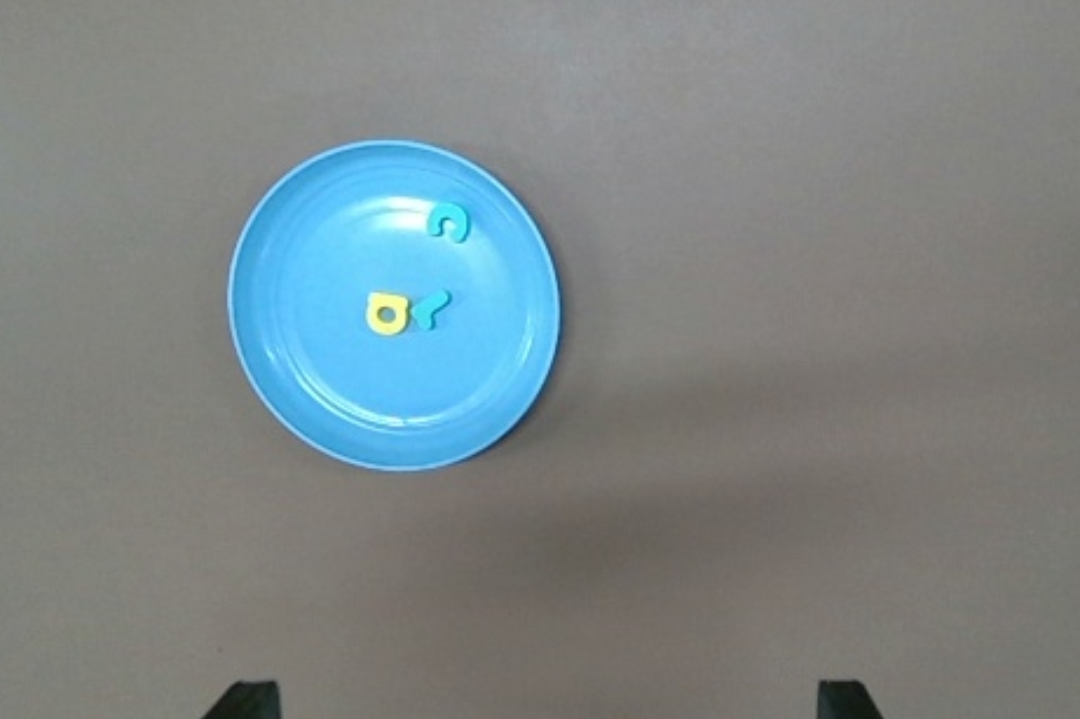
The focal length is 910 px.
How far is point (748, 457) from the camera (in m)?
0.571
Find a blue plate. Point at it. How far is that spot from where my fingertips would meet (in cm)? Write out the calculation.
Where the fingertips would meet: pixel (552, 700), depth ≈ 16.4 cm
Blue plate: pixel (392, 286), depth ≈ 55.2 cm
Forward = object depth - fingertip depth = 55.2 - 16.4 = 38.8 cm
Right of the fingertips ≈ -12.2 cm
Down from the fingertips ≈ -10.5 cm
Distance = √(forward² + right² + down²) = √(38.8² + (-12.2)² + (-10.5)²) = 42.0 cm
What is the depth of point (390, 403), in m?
0.563
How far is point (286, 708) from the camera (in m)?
0.611
